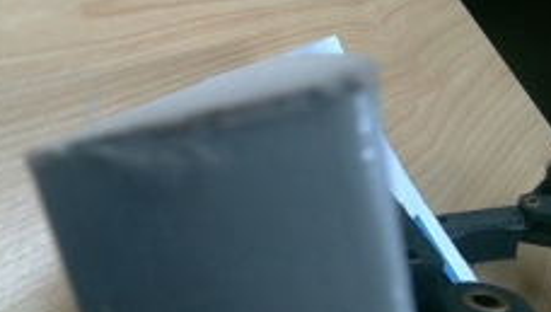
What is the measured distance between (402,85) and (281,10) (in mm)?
80

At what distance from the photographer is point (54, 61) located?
167mm

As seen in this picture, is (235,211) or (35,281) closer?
(235,211)

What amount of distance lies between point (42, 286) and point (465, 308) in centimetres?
10.8

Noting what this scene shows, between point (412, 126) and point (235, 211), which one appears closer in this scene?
point (235, 211)

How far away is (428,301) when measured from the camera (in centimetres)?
7.9

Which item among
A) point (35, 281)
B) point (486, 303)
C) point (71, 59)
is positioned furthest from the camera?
point (71, 59)

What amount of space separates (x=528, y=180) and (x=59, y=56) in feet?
0.904

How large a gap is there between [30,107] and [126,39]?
4.8 centimetres

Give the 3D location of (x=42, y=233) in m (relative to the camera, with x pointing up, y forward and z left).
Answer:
(-0.021, 0.139, 0.065)

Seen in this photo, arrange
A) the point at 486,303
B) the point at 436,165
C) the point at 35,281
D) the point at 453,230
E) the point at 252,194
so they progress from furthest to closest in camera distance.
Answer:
the point at 436,165 → the point at 453,230 → the point at 35,281 → the point at 486,303 → the point at 252,194

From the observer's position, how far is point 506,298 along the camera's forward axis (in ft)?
0.245

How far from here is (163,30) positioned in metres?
0.201

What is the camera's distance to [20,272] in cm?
13.1

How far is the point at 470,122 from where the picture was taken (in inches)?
12.42

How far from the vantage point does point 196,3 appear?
0.719 feet

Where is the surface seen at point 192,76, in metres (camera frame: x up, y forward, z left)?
(0.030, 0.200, 0.032)

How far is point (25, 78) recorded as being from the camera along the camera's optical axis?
0.517ft

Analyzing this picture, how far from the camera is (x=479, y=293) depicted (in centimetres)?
7.6

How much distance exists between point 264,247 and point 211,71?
168mm

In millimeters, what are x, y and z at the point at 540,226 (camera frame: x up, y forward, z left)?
(-27, 211, -101)

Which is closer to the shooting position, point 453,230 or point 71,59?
point 71,59

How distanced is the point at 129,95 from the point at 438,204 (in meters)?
0.159
